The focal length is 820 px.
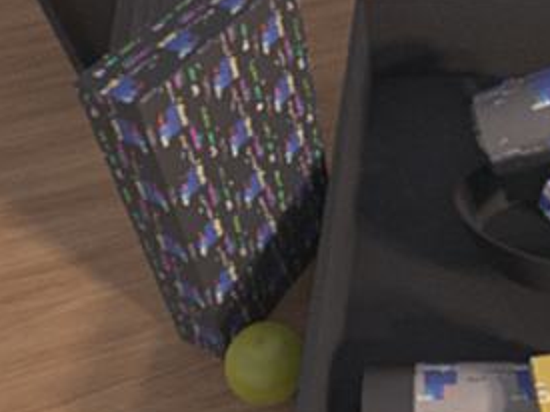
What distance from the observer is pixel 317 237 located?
825 mm

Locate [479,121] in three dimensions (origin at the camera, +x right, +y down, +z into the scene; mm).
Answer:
(190, -80, 749)

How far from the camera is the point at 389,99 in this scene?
0.983 metres

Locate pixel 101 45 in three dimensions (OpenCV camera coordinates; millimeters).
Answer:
(-217, -207, 1084)

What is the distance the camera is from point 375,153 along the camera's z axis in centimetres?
92.2

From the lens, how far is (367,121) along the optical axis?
962 millimetres

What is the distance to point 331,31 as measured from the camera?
1.105 metres

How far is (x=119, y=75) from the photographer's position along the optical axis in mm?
577

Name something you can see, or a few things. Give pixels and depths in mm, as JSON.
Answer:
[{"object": "pan", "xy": [531, 233], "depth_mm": 757}, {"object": "jar", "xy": [547, 117], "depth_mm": 718}]

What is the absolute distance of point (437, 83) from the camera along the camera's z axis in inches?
38.97

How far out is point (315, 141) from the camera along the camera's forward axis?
75.7 cm
